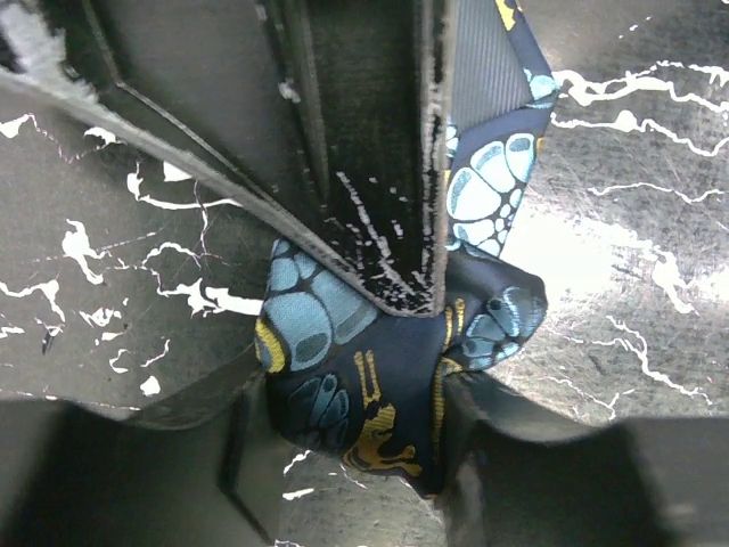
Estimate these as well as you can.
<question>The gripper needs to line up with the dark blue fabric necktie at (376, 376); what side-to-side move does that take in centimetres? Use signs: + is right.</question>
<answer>0.5</answer>
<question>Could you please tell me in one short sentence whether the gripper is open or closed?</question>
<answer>The gripper is partly closed, with fabric between its fingers.</answer>
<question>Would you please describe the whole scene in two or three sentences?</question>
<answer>A piece of dark blue patterned fabric that looks like a necktie lies folded on a shiny black surface with white marble-like veins. A dark, angular part with worn edges covers the upper part of the view, and blurry dark gripper fingers appear at the bottom. A bright reflection shines on the surface to the right.</answer>
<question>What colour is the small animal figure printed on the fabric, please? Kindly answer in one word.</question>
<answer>Yellow</answer>
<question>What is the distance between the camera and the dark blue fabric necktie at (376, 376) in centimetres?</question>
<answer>10.4</answer>
